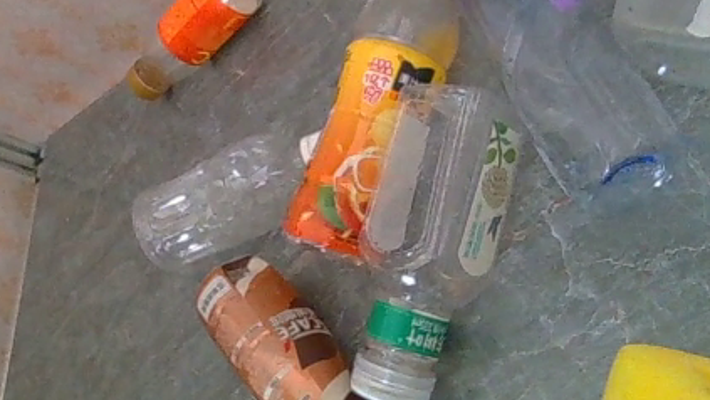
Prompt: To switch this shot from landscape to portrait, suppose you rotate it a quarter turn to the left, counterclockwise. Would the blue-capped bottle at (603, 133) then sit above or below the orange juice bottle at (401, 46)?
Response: above

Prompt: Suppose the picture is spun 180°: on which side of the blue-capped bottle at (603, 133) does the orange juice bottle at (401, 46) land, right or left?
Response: right

